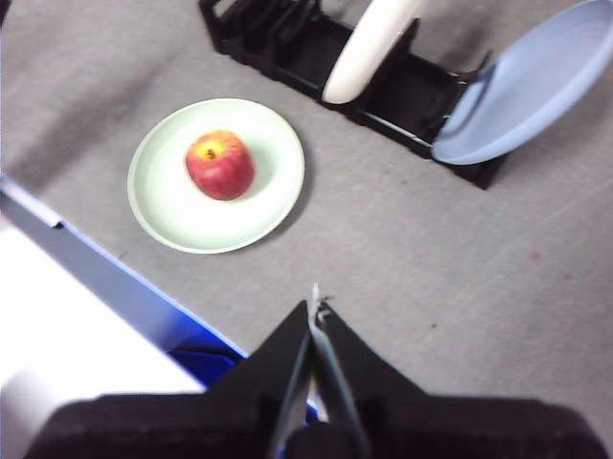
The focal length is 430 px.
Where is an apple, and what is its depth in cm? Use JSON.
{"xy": [217, 160], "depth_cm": 44.9}
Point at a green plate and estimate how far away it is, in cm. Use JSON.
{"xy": [190, 222], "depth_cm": 49.1}
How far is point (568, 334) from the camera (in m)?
0.430
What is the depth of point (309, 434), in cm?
6.5
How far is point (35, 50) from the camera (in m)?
0.607
